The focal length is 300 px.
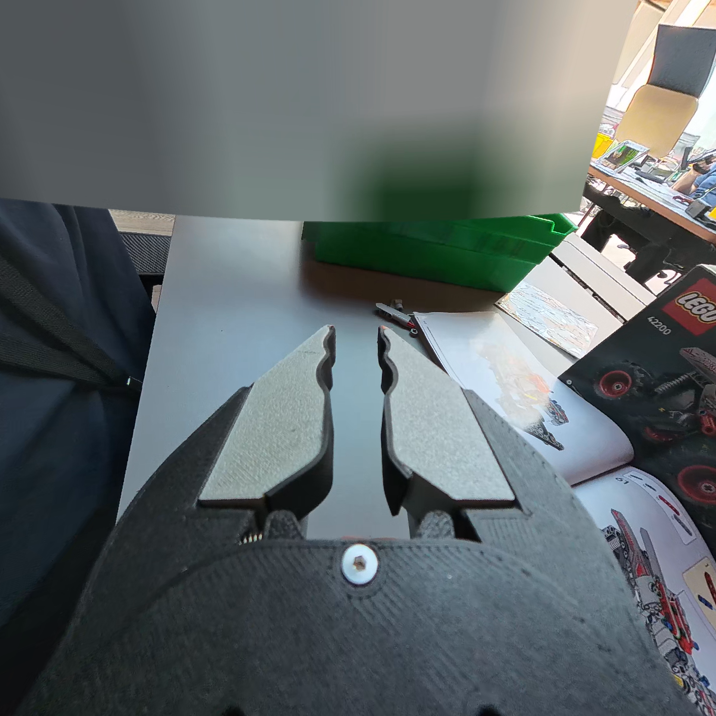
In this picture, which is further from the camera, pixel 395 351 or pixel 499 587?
pixel 395 351

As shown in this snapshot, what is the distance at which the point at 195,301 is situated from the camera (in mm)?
262

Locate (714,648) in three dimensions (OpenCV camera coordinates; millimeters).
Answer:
(215, 176, 182)

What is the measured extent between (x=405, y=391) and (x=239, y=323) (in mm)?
204

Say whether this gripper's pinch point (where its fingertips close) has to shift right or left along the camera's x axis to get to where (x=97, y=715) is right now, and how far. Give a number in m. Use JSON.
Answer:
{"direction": "left", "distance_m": 0.031}

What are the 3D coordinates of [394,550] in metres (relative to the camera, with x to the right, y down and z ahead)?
(0.006, 0.033, 0.052)

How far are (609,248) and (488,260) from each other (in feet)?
8.947

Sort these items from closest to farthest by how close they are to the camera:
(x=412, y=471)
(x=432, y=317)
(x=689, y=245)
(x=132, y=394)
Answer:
(x=412, y=471) < (x=132, y=394) < (x=432, y=317) < (x=689, y=245)

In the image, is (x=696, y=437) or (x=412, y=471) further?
(x=696, y=437)

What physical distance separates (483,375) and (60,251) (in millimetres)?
319

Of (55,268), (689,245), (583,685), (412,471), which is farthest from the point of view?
(689,245)

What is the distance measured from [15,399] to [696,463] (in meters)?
0.424

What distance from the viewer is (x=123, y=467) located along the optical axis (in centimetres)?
18.8

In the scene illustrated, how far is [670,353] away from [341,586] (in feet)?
0.982

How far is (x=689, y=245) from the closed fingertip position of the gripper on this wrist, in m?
1.995

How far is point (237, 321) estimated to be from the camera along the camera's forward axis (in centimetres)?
25.8

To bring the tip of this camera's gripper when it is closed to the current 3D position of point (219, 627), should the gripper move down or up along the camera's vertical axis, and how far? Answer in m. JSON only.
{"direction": "down", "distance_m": 0.053}

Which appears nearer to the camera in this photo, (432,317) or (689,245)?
(432,317)

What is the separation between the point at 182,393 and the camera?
0.672 feet

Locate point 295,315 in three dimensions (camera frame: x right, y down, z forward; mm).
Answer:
(-58, -40, 281)

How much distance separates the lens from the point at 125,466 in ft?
0.614

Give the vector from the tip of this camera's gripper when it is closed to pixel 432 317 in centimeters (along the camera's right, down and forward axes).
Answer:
(7.9, -2.9, 16.6)

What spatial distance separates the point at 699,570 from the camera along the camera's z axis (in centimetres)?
20.7

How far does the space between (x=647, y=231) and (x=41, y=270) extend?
6.972ft

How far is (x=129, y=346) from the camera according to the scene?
0.770 feet

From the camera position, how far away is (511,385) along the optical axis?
0.279 m

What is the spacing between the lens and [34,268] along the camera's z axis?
0.521ft
